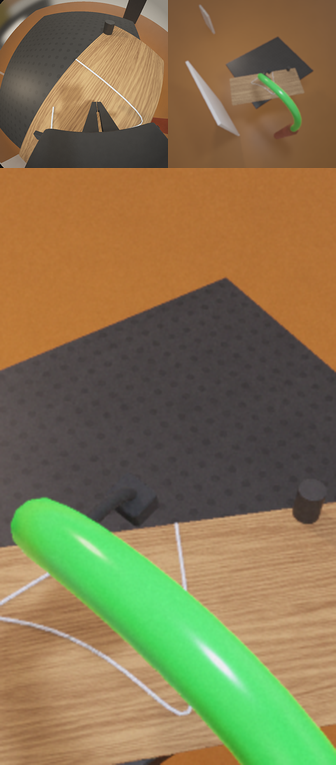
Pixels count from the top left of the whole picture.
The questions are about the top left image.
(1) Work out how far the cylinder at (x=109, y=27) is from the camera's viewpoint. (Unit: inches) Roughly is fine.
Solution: 7 inches
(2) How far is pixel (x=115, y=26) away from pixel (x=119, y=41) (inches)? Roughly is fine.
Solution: 4 inches
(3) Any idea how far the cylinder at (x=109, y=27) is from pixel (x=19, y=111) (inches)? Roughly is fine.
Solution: 15 inches
